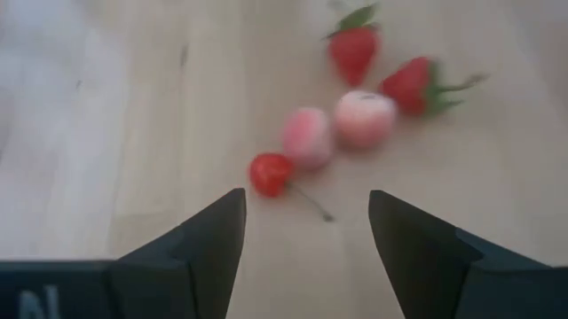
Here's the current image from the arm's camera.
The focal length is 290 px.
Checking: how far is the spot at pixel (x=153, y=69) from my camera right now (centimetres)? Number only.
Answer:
22.6
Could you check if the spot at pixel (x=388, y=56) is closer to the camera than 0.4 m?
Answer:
yes
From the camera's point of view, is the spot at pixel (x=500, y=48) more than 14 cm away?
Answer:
yes
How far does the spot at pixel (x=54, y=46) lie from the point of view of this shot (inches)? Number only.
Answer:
9.9
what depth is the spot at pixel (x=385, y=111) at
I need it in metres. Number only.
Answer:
0.155
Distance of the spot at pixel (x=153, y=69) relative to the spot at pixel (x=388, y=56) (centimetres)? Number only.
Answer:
17.8
